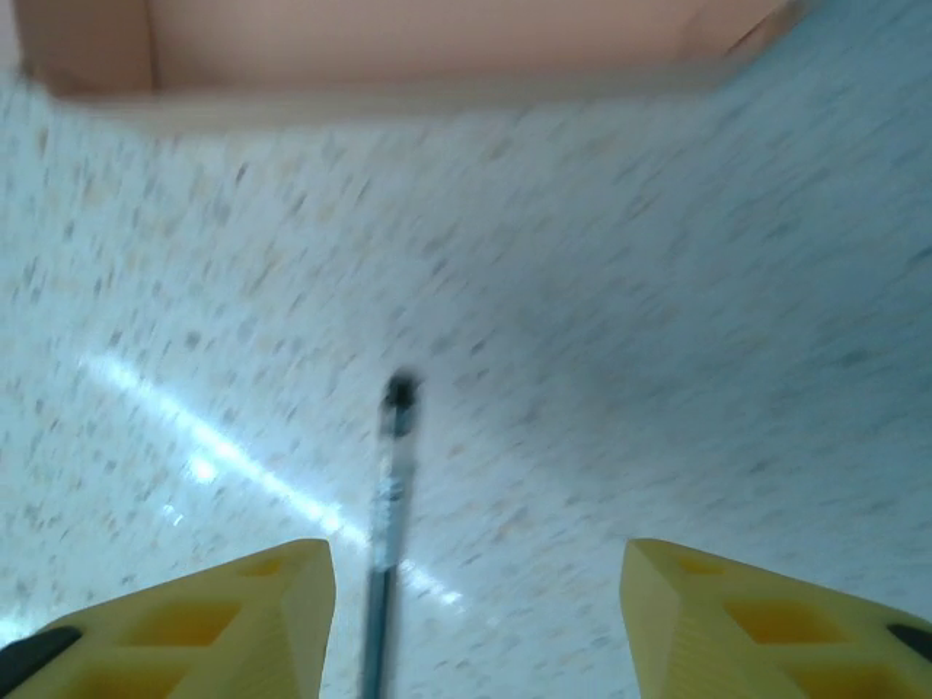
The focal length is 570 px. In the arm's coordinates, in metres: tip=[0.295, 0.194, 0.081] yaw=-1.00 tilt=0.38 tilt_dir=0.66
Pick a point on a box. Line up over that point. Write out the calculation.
Box: at (163, 64)
Spot straight below the gripper: (484, 459)
Gap right in the picture ≈ -0.084 m
Gap up in the picture ≈ 0.108 m
Picture right, in the arm's axes = (cos(yaw), sin(yaw)) = (cos(-1.00), sin(-1.00)) = (0.540, -0.841)
Picture up, in the arm's axes = (-sin(yaw), cos(yaw)) = (0.841, 0.540)
Move = gap right × picture right + gap up × picture up = -0.084 × (0.540, -0.841) + 0.108 × (0.841, 0.540) = (0.045, 0.129) m
New position = tip + move = (0.295, 0.194) + (0.045, 0.129) = (0.340, 0.323) m
Distance to move = √(0.045² + 0.129²) = 0.137 m
Lined up to begin with (within 0.02 m)? 0.137 ≥ 0.02, so no
